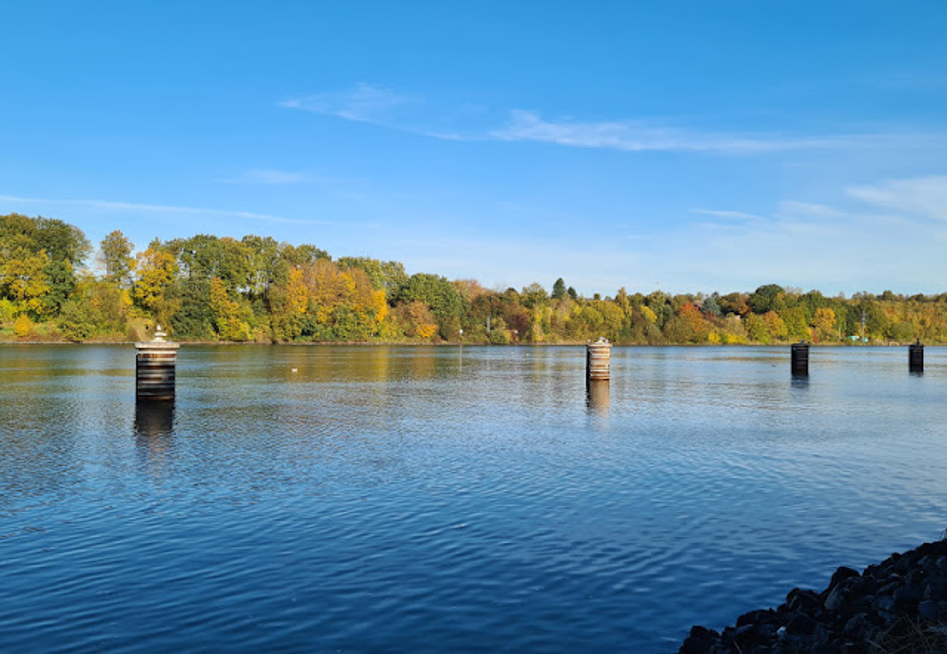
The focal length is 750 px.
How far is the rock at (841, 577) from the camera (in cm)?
862.5
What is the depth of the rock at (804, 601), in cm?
813.3
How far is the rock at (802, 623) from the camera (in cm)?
732.4
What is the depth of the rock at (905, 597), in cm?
737.5
